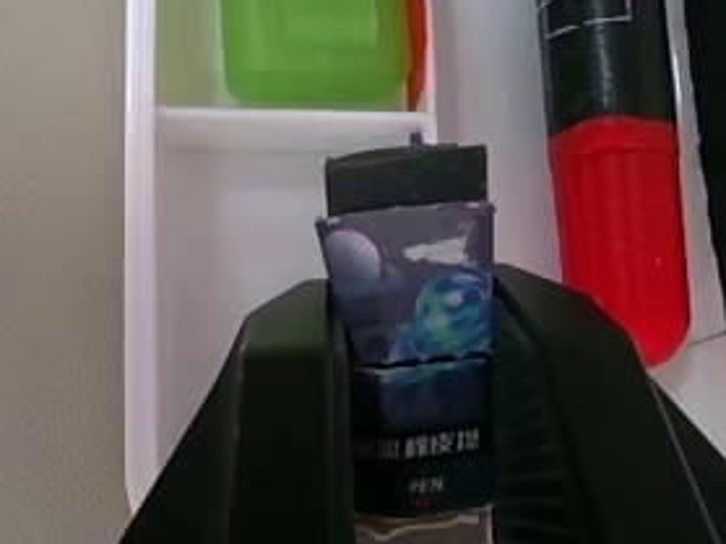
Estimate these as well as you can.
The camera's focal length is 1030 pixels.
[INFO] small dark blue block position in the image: (412, 298)
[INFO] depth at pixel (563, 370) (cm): 8
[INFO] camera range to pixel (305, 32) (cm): 14
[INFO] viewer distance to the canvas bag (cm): Canvas bag not visible
